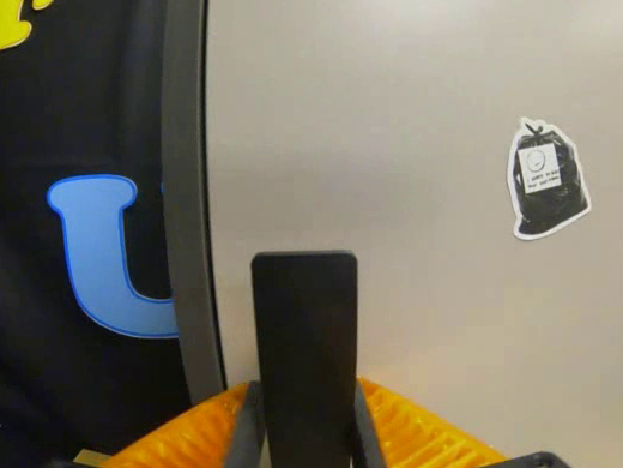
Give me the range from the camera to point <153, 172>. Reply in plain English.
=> It's roughly 550 mm from the lens.
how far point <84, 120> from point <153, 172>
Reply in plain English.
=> Best guess: 164 mm.
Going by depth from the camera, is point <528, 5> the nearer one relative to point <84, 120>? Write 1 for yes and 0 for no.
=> 1
